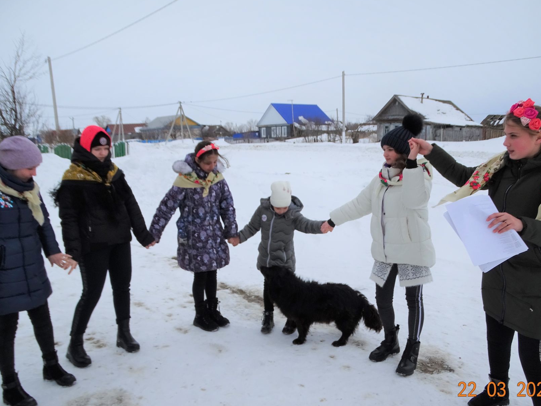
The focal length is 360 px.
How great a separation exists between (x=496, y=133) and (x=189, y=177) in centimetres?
3011

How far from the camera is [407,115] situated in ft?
9.99

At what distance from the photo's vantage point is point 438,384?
9.22 feet

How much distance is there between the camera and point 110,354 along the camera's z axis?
325 cm

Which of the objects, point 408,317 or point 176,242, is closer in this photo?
point 408,317

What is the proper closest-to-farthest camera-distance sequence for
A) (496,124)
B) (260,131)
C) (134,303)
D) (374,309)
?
1. (374,309)
2. (134,303)
3. (496,124)
4. (260,131)

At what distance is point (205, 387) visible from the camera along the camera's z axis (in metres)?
2.77

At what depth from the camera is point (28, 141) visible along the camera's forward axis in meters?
2.55

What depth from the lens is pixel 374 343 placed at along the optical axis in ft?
11.5

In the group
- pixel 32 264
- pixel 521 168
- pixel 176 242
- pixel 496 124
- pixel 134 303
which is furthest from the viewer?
pixel 496 124

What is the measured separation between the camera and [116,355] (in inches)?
127

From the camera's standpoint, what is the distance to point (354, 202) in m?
3.43

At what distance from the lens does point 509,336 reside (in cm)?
248

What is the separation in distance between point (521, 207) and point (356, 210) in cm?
140

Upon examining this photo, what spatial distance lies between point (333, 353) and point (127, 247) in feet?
6.90

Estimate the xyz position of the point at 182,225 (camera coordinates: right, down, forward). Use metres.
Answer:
(-0.90, 0.23, 3.67)

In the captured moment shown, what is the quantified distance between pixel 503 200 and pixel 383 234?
975mm

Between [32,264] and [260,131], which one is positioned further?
[260,131]

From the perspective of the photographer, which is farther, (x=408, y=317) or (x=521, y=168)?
(x=408, y=317)

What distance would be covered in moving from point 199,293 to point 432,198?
871 cm

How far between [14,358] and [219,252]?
1913mm

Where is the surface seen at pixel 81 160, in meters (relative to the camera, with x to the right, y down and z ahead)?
(-1.56, -0.35, 2.95)

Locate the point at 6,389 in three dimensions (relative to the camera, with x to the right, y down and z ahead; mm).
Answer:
(-1820, 1285, 2536)
